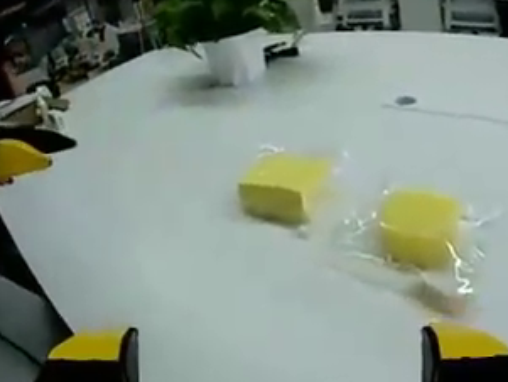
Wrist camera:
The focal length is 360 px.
Can you estimate how wide the large yellow silicone block at [282, 185] actually is? I need it in cm. 9.0 cm
Identify the one closer to the camera: the large yellow silicone block at [282, 185] or the green plant at [226, 2]. the large yellow silicone block
Judging from the image, how far is the large yellow silicone block at [282, 185] from the green plant at [226, 2]? I need it in cm. 54.8 cm
